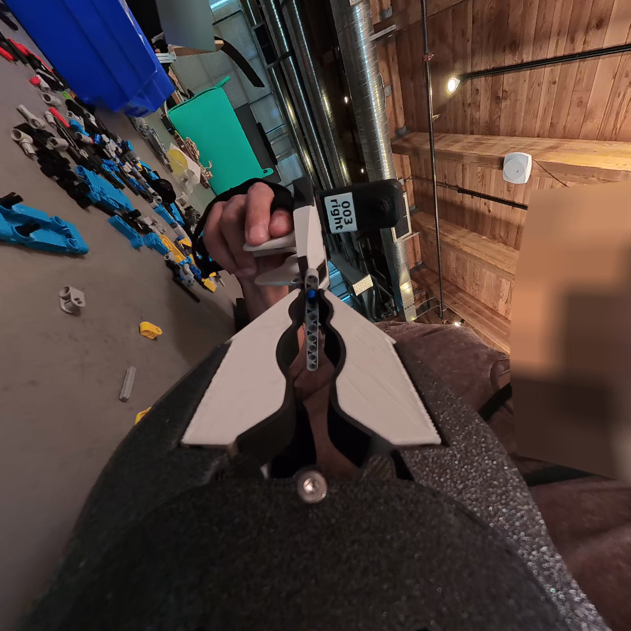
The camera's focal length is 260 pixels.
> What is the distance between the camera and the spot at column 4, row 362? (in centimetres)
Close to 10.9 centimetres.
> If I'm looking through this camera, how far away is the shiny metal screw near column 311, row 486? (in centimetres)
5.3 centimetres or so.
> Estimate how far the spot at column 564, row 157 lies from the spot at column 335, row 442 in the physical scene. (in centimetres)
approx 306.9 centimetres
